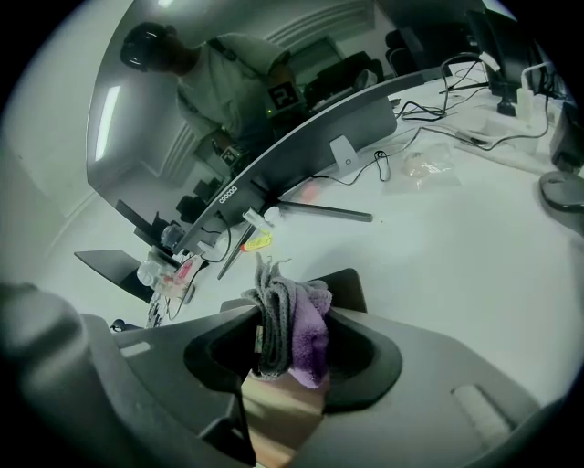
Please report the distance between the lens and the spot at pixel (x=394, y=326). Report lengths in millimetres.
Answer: Its depth is about 55 millimetres.
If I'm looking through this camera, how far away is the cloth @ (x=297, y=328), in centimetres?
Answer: Estimated at 7.7 centimetres.
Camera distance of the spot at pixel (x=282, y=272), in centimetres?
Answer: The depth is 18.5 centimetres.
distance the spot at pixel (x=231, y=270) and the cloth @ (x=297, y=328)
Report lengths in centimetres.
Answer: Close to 25.4 centimetres.
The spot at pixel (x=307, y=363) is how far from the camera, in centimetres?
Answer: It's roughly 6.6 centimetres from the lens.
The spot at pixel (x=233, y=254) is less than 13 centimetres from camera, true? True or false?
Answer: false
